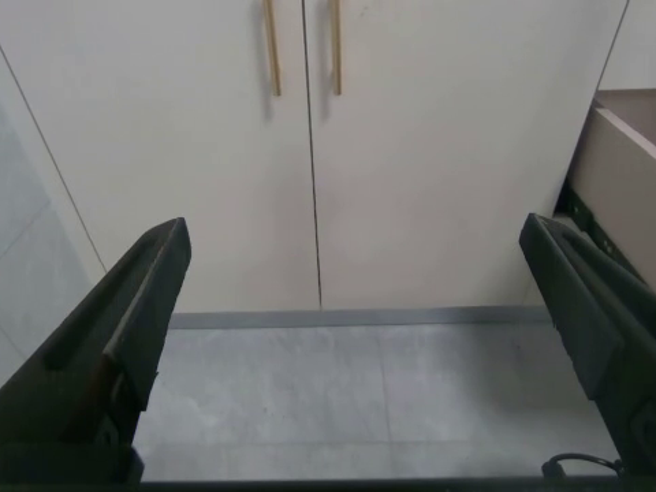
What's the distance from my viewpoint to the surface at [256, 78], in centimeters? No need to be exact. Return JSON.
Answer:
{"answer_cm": 62}
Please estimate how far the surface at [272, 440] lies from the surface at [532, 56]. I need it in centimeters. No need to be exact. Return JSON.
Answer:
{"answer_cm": 80}
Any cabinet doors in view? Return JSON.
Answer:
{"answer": true}
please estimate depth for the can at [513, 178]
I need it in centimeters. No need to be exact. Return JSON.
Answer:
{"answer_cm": null}
